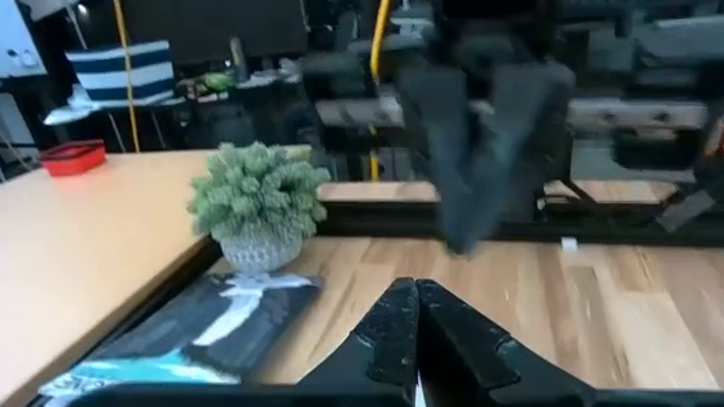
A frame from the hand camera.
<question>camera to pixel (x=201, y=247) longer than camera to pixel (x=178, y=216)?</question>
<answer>Nope.</answer>
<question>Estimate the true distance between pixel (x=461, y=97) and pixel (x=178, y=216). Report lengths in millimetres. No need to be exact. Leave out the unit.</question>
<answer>630</answer>
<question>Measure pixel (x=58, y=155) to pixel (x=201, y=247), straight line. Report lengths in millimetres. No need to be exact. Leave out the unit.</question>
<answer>746</answer>
